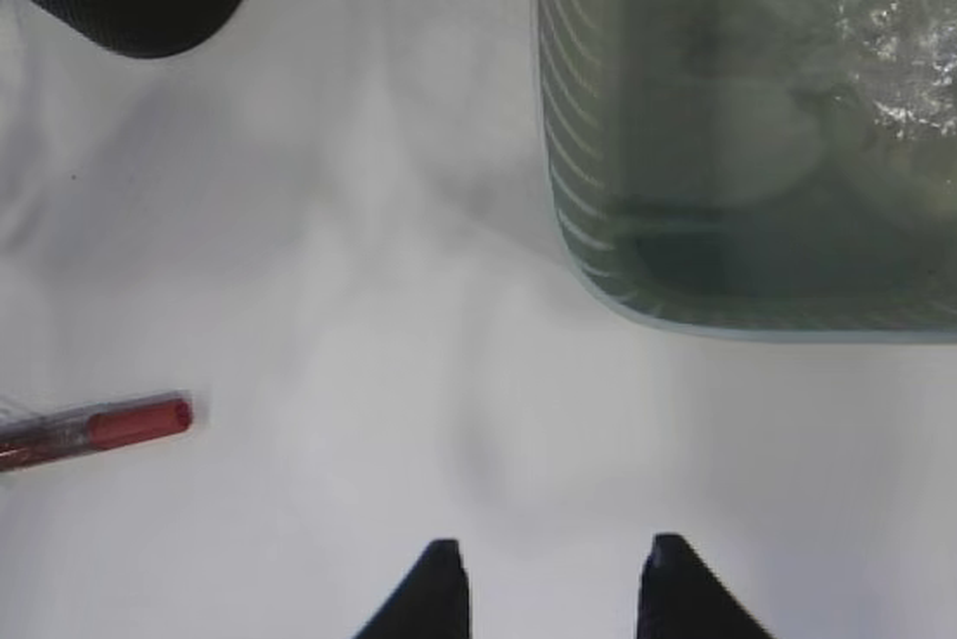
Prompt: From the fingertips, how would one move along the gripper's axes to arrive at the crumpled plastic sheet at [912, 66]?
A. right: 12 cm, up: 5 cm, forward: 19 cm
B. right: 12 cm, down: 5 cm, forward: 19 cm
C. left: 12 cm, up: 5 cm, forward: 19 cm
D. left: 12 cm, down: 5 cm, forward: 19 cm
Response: A

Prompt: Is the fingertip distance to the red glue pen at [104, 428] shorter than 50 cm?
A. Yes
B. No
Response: A

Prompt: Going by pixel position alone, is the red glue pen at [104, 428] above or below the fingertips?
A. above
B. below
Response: A

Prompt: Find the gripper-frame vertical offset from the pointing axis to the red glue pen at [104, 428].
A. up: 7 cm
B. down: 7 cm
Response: B

